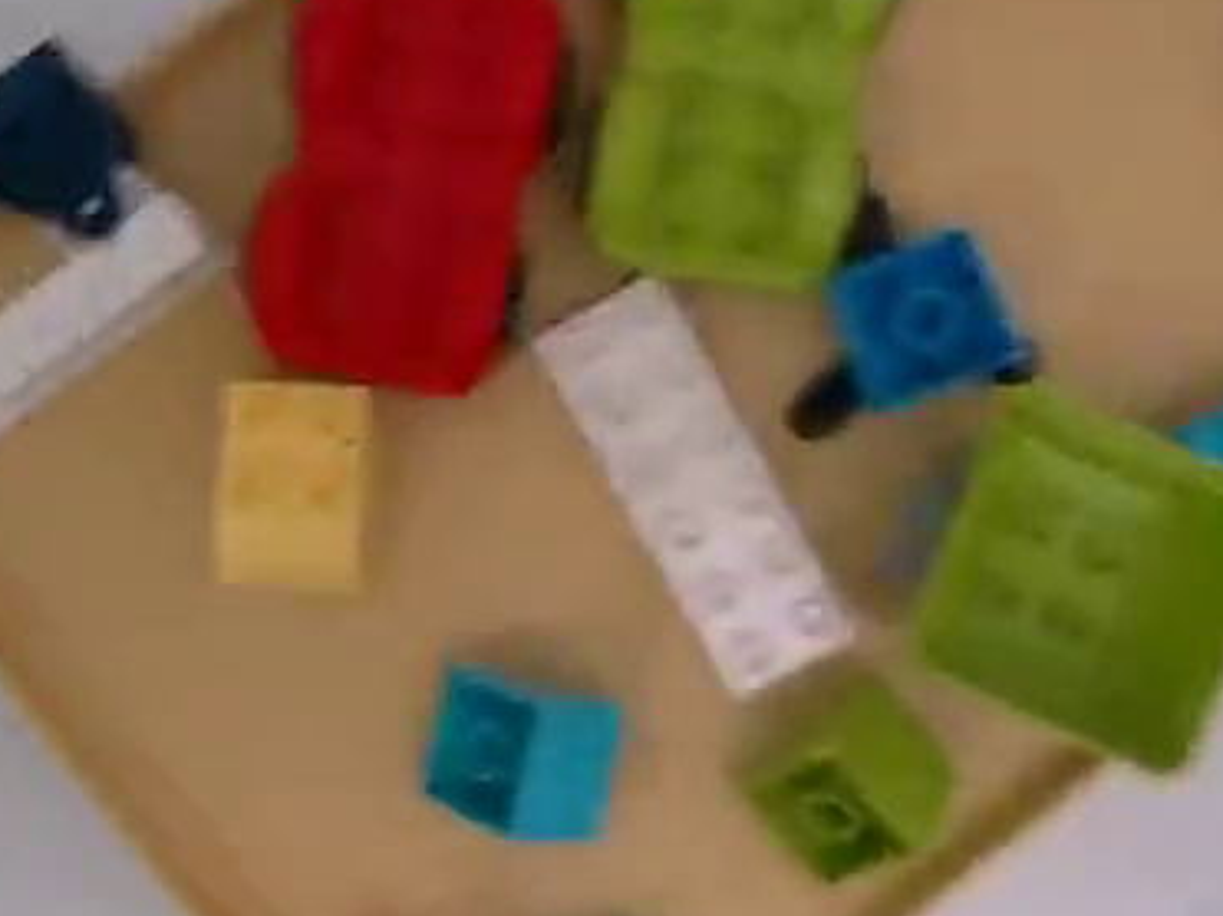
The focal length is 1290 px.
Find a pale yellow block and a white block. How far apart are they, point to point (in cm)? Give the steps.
Pale yellow block: at (298, 486), depth ≈ 28.8 cm
White block: at (11, 350), depth ≈ 26.6 cm
Offset across the image ≈ 6.2 cm
Depth offset = 28.8 - 26.6 = 2.2 cm
Distance = √(offset across the image² + depth offset²) = √(6.2² + 2.2²) = 6.6 cm
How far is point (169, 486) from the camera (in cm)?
30.9
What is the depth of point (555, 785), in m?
0.283
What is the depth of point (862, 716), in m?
0.290
